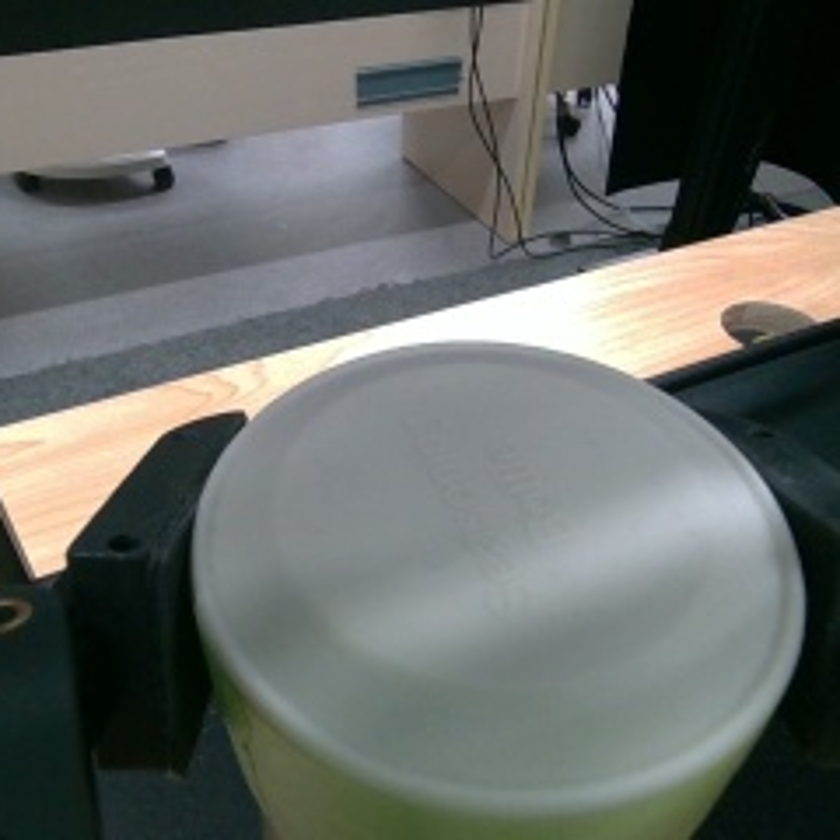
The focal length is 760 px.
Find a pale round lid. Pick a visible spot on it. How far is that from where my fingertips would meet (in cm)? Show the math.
Where the fingertips would meet: at (449, 471), depth ≈ 11.4 cm
Pale round lid: at (502, 586), depth ≈ 7.1 cm
Forward = object depth − fingertip depth = 7.1 − 11.4 = -4.3 cm
Right of the fingertips ≈ 0.1 cm
Down from the fingertips ≈ 0.8 cm
Straight-line distance = √(forward² + right² + down²) = √((-4.3)² + 0.1² + 0.8²) = 4.4 cm
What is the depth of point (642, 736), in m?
0.060
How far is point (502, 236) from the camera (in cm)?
182.4
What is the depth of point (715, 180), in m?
1.179
